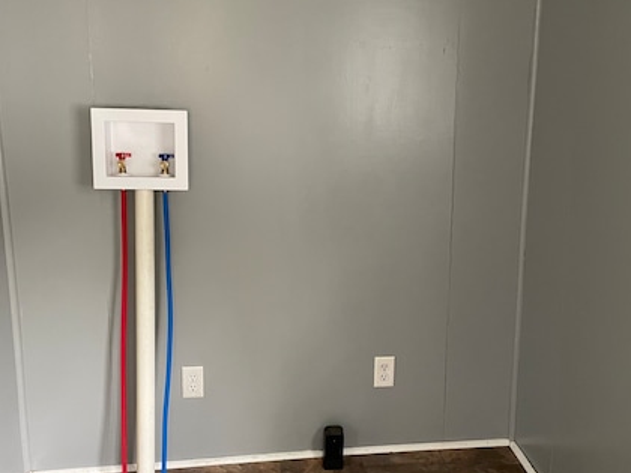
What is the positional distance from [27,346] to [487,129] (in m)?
1.72

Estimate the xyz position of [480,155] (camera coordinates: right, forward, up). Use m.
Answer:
(0.58, 2.30, 0.29)

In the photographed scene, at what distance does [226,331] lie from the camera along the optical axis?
2324mm

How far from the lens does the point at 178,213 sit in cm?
222

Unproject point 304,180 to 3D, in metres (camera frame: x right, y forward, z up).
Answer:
(-0.04, 2.25, 0.19)

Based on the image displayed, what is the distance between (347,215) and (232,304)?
503 mm

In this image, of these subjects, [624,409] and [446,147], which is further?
[446,147]

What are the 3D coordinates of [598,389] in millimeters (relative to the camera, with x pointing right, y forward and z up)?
(803, 1850, -435)

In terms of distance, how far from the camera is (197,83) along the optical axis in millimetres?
2143

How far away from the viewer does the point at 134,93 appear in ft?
6.97

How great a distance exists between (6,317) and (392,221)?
130cm

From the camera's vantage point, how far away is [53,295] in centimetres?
223

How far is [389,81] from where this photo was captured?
222 cm

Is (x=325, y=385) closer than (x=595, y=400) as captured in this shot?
No

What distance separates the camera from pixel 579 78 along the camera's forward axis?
1.94 metres

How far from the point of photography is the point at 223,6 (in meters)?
2.11

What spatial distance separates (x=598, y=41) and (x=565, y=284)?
735 mm

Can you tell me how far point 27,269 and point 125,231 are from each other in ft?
1.12

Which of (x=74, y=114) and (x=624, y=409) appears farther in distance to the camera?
(x=74, y=114)

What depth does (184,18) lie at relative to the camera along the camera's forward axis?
82.7 inches

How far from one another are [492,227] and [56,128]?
1496 millimetres
